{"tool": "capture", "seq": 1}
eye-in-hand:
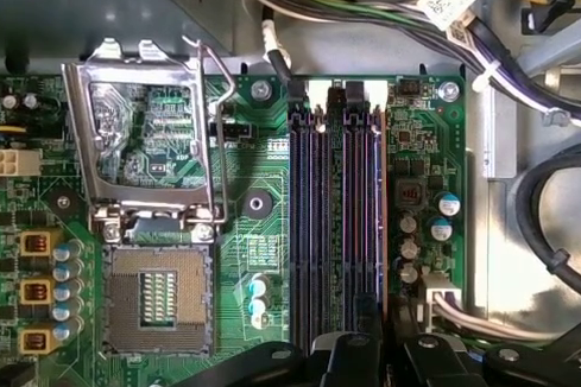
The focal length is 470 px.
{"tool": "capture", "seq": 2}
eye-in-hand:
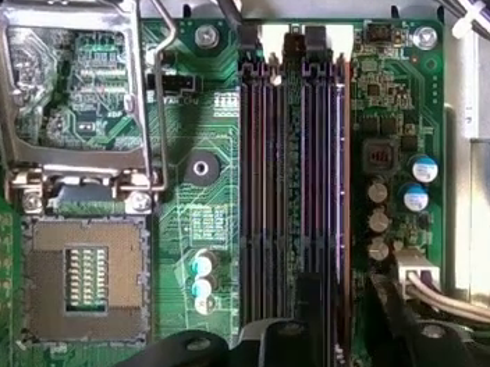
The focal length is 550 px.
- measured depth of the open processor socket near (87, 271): 7.2 inches.
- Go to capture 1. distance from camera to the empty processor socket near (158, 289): 7.1 inches.
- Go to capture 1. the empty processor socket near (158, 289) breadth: 1.6 inches.
